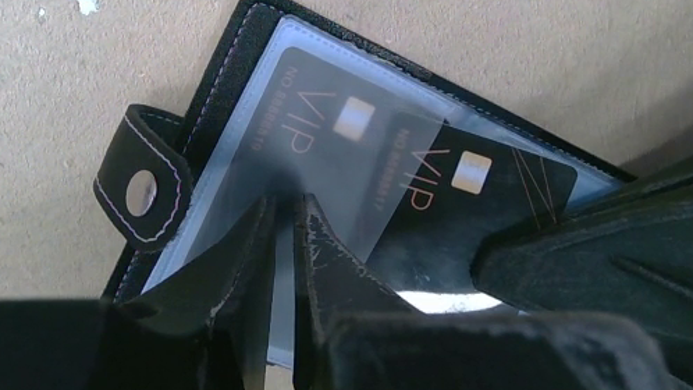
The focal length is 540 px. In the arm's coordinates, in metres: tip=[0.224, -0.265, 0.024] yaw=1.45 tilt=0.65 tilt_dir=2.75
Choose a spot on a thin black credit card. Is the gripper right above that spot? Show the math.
Thin black credit card: at (466, 187)
Spot straight below the gripper: (278, 191)
Gap right in the picture ≈ 0.055 m
Gap up in the picture ≈ 0.001 m
Picture right, in the arm's axes = (cos(yaw), sin(yaw)) = (cos(1.45), sin(1.45)) = (0.121, 0.993)
Picture up, in the arm's axes = (-sin(yaw), cos(yaw)) = (-0.993, 0.121)
Move = gap right * picture right + gap up * picture up = 0.055 * (0.121, 0.993) + 0.001 * (-0.993, 0.121) = (0.006, 0.055) m
New position = tip + move = (0.224, -0.265) + (0.006, 0.055) = (0.230, -0.210) m
Distance to move = sqrt(0.006^2 + 0.055^2) = 0.055 m
Lined up (within 0.02 m)? 0.055 >= 0.02, so no
